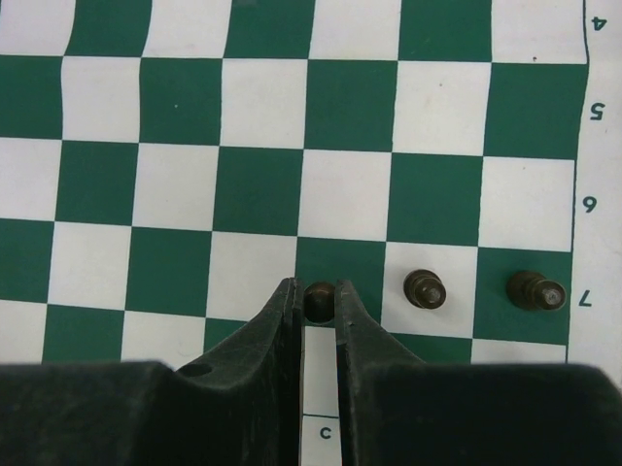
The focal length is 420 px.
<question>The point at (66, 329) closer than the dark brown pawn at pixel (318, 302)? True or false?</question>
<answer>False</answer>
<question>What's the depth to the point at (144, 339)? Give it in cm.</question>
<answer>About 18.6 centimetres</answer>
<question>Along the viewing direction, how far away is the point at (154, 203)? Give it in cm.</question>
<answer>About 18.8 centimetres</answer>
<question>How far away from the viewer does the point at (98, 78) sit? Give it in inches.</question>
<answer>About 7.7 inches</answer>
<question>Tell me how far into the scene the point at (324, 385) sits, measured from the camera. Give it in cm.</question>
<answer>About 17.3 centimetres</answer>
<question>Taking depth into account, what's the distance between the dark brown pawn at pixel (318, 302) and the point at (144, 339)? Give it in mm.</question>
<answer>About 91 millimetres</answer>
